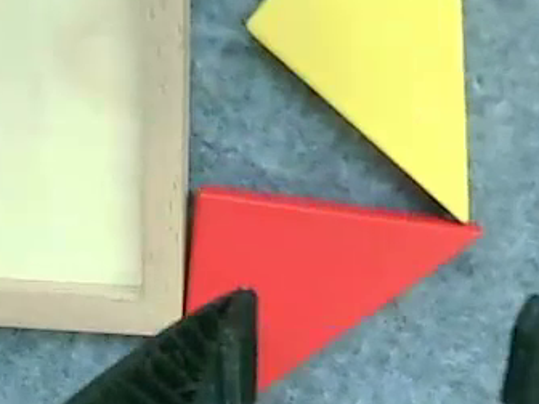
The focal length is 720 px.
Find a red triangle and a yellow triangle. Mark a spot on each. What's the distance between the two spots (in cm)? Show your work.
Red triangle: at (324, 263), depth ~ 17.6 cm
Yellow triangle: at (364, 15), depth ~ 16.6 cm
Offset in the image plane ~ 5.9 cm
Depth offset = 17.6 - 16.6 = 1.0 cm
Total distance = sqrt(offset in the image plane**2 + depth offset**2) = sqrt(5.9**2 + 1.0**2) = 6.0 cm
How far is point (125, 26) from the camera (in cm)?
17.3
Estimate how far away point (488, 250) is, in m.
0.183
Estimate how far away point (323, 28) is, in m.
0.166
